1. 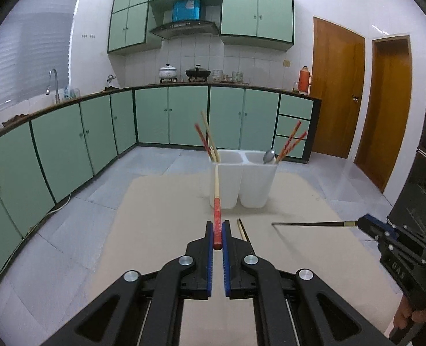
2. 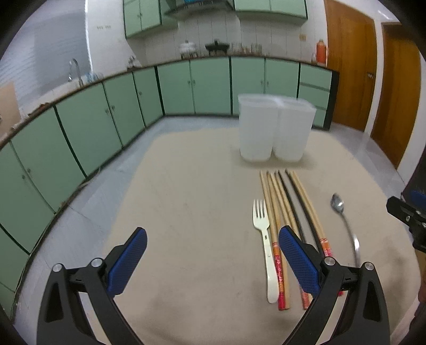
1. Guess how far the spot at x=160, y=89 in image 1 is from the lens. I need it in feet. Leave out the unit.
5.8
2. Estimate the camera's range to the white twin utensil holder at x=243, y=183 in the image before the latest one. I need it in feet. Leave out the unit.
1.2
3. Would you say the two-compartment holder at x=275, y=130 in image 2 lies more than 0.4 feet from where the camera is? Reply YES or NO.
YES
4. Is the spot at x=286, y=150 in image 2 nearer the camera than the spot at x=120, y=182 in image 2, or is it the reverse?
spot at x=286, y=150 in image 2
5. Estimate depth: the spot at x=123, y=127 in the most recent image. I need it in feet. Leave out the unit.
4.5
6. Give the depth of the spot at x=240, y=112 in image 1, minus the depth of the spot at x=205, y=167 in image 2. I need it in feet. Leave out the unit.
4.7
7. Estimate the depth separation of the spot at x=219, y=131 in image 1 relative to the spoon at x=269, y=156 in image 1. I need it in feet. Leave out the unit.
4.9
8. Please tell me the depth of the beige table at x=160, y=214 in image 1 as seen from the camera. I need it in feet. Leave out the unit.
1.2
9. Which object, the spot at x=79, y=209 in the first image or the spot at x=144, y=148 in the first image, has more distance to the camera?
spot at x=144, y=148 in the first image
